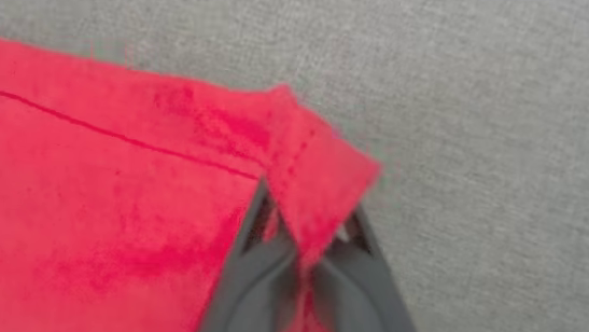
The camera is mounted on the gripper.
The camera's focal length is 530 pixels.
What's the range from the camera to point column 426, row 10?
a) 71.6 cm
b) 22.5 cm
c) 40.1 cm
b
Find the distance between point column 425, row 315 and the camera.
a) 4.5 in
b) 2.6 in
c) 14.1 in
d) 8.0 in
d
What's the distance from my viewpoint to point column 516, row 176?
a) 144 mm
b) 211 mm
b
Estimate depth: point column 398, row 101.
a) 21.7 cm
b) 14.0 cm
a
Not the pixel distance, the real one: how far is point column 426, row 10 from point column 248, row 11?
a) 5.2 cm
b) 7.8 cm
b
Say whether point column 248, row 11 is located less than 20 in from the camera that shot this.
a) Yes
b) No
a
